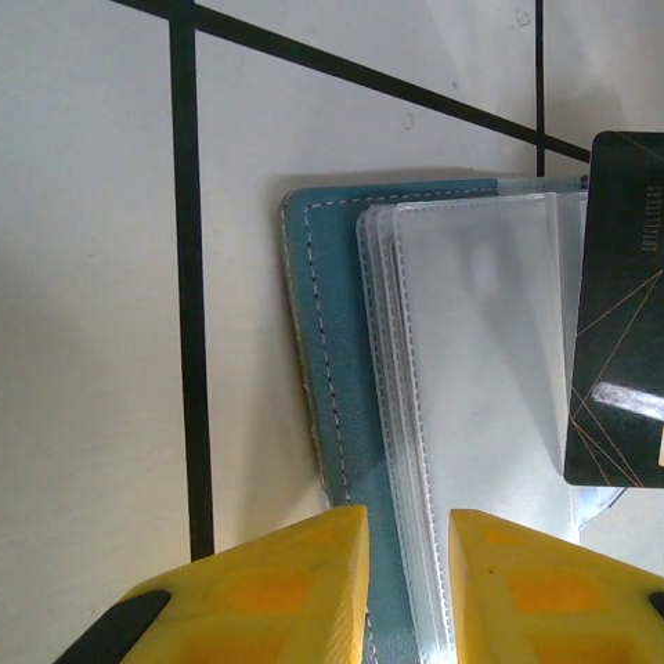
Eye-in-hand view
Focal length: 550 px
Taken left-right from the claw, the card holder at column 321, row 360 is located 0.6 inches to the left.
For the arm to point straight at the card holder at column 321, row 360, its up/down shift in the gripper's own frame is 1.0 inches up.
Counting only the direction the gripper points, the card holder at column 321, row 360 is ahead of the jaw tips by 0.5 inches.
